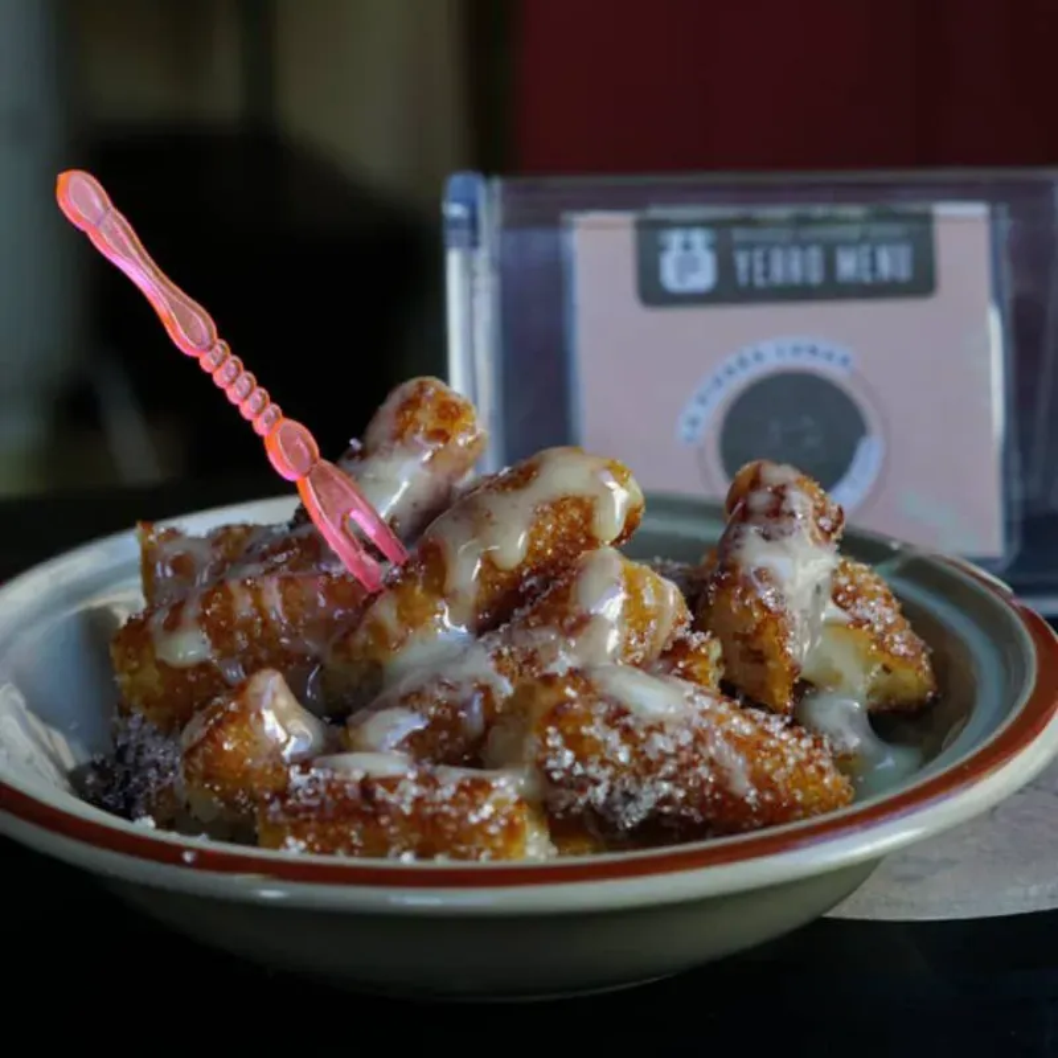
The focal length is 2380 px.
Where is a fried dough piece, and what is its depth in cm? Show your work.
Pixel: (663, 755)
Edge pixels: (496, 729), (851, 790)
Size in pixels = √((851 − 496)² + (790 − 729)²) = 360 px
Actual size ≈ 5.6 cm
Depth = focal length × actual size ÷ size in pixels = 2380 × 5.6 ÷ 360 = 37.0 cm
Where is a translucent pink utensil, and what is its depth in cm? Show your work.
Pixel: (238, 388)
Edge pixels: (64, 173), (381, 586)
Size in pixels = √((381 − 64)² + (586 − 173)²) = 521 px
Actual size ≈ 8.7 cm
Depth = focal length × actual size ÷ size in pixels = 2380 × 8.7 ÷ 521 = 39.7 cm
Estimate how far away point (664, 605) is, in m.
0.40
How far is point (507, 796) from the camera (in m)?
0.36
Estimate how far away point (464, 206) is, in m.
0.58
